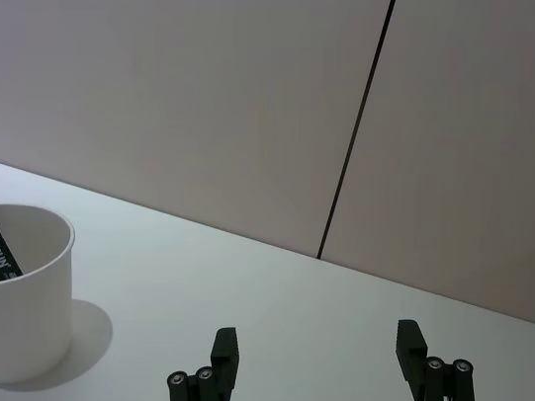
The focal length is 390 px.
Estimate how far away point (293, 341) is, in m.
0.383
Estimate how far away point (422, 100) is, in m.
0.370
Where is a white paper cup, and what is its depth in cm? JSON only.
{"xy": [32, 302], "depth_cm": 24.9}
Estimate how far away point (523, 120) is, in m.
0.359
